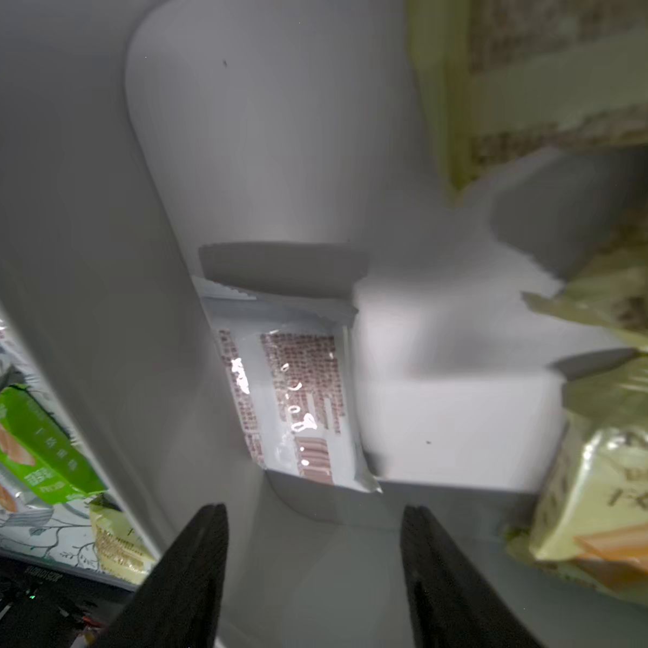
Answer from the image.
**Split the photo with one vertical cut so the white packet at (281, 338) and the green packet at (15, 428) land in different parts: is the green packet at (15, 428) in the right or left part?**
left

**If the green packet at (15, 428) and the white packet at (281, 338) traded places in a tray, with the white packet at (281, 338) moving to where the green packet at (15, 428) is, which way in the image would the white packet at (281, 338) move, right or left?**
left

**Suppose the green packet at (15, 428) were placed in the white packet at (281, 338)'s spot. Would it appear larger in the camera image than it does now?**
yes

